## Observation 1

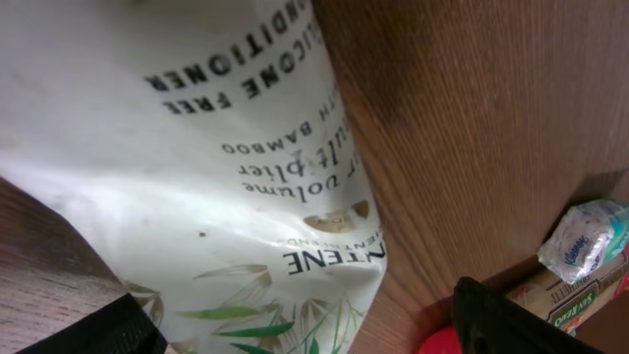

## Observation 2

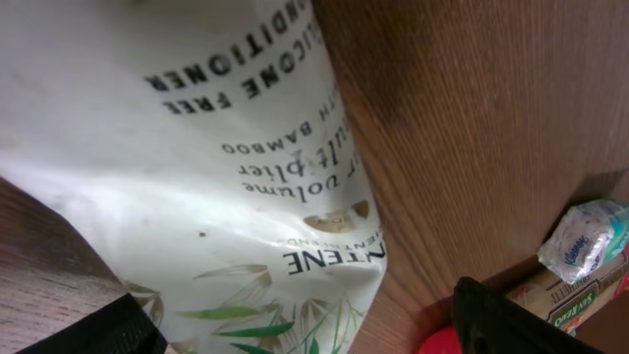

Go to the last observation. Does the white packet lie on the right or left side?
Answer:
right
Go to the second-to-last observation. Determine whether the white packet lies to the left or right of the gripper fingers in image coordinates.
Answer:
right
